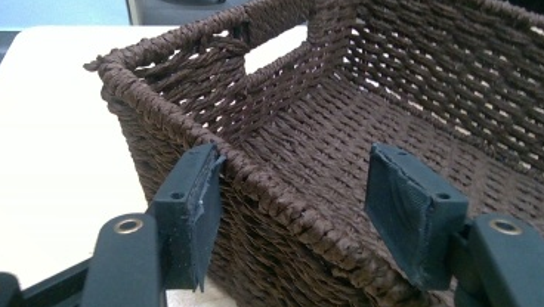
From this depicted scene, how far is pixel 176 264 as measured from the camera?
72mm

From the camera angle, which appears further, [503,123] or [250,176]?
[503,123]

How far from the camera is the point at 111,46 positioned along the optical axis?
0.355m

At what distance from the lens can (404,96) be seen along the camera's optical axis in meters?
0.321

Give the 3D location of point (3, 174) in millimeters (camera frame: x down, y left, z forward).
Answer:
(16, 195, 224)

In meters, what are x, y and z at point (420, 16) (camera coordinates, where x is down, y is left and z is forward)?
(-0.124, -0.134, 0.292)

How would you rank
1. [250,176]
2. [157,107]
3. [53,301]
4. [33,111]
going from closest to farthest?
1. [53,301]
2. [250,176]
3. [157,107]
4. [33,111]

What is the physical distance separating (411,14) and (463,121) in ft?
0.361

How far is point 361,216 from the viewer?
233 mm

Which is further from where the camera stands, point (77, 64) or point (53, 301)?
point (77, 64)

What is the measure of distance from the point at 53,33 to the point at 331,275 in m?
0.414

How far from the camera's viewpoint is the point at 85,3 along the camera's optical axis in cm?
125.2

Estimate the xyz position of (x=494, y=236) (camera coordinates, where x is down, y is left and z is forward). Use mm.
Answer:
(16, -42, 62)

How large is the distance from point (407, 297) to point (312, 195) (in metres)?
0.161

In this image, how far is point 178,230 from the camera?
70 mm

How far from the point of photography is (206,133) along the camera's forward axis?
0.116m

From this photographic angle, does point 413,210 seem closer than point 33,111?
Yes

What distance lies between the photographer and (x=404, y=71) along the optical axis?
0.316 m

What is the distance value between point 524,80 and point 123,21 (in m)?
1.462

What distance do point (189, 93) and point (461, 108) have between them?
0.806 ft

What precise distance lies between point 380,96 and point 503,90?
101mm

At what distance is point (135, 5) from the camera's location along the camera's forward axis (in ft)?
4.323

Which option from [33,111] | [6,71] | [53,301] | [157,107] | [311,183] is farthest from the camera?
[6,71]
